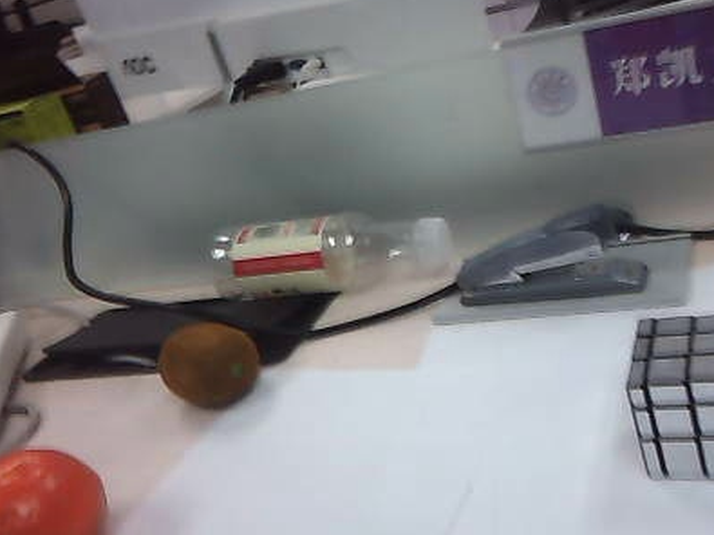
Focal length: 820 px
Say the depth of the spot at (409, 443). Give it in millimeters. It's about 486 millimeters away.
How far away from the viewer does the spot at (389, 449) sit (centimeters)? Roughly 48.7 centimeters.
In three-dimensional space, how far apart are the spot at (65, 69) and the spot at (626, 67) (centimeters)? approx 79.4 centimeters
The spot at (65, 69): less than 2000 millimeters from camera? yes
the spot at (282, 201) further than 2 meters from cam no
